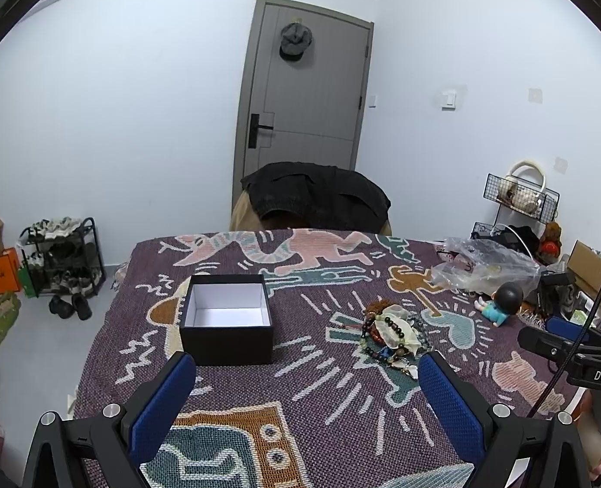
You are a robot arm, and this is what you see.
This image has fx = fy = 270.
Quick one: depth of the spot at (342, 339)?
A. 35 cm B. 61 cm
A
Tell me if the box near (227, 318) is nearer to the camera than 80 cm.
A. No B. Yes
B
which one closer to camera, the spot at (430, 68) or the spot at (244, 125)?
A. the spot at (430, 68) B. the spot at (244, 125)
A
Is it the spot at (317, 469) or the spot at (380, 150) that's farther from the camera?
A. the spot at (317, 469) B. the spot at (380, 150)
B
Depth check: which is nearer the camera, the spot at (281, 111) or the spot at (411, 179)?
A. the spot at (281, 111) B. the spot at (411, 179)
B
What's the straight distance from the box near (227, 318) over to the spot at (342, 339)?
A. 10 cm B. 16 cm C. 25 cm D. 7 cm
B
